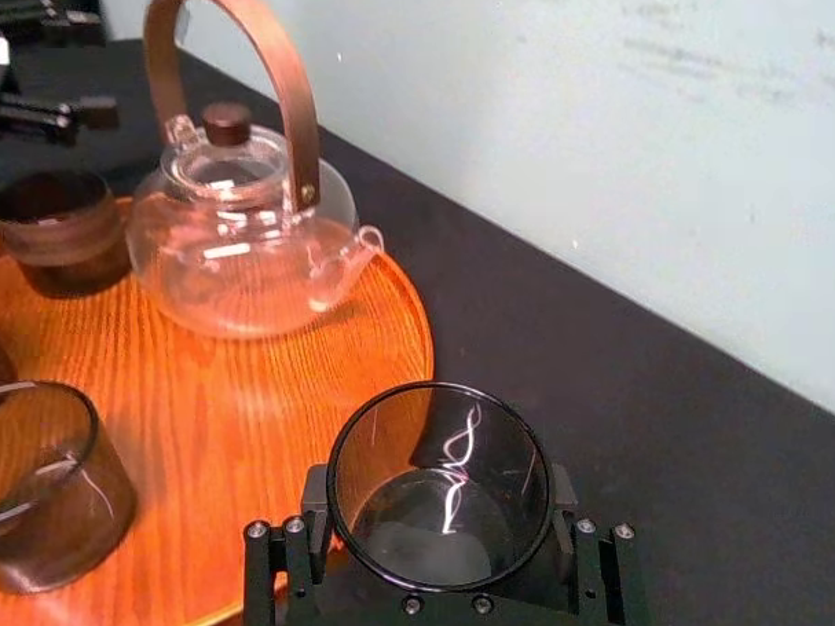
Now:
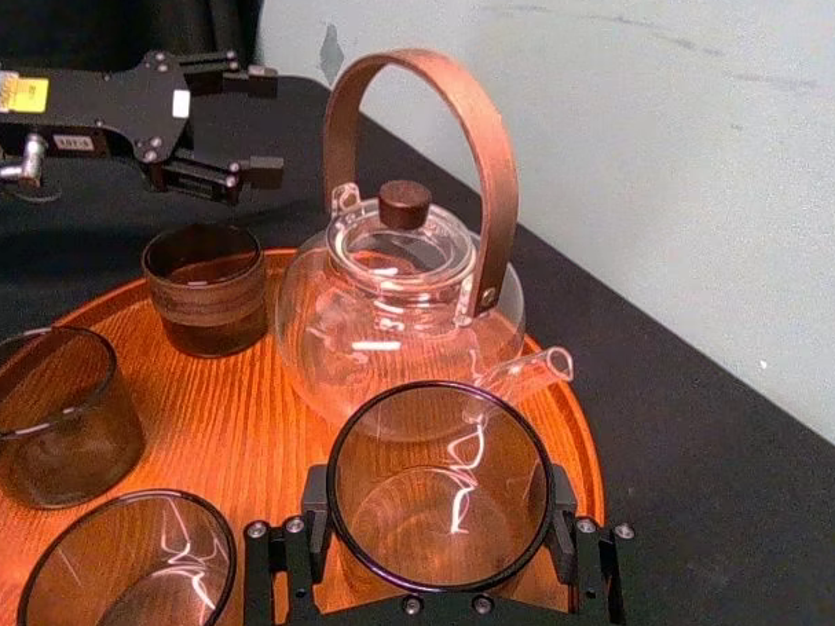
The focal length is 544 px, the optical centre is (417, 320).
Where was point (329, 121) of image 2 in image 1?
[148, 56]
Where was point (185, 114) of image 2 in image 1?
[5, 61]
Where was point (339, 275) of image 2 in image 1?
[180, 195]
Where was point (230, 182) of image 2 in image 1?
[62, 123]
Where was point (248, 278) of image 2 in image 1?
[97, 214]
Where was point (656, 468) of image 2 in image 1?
[485, 332]
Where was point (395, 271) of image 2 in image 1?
[231, 183]
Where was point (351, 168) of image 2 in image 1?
[181, 101]
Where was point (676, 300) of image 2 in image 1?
[503, 200]
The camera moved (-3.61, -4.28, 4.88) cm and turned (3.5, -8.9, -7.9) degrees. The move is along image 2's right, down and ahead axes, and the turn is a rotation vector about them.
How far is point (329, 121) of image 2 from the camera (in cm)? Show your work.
Match in image 1: (148, 56)
Lens distortion: small
With the camera's turn undone = (148, 56) rotated by (-3.5, 8.9, 7.9) degrees = (284, 83)
Parallax in x = 284 - 329 = -45 px
Pixels from centre = 284 - 417 = -133 px
Depth = (focal length · move right - pixels from centre · move ahead) / parallax = (544 · (-3.61) - (-133) · 4.88) / (-45) = (-1963.84 - (-649.04)) / (-45) = -1314.8 / (-45) = 29.2 cm
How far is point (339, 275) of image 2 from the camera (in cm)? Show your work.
Match in image 1: (180, 195)
Lens distortion: small
With the camera's turn undone = (180, 195) rotated by (-3.5, 8.9, 7.9) degrees = (293, 211)
Parallax in y = 211 - 275 = -64 px
Pixels from centre = 211 - 320 = -109 px
Depth = (focal length · move down - pixels from centre · move ahead) / parallax = (544 · (-4.28) - (-109) · 4.88) / (-64) = (-2328.32 - (-531.92)) / (-64) = -1796.4 / (-64) = 28.1 cm
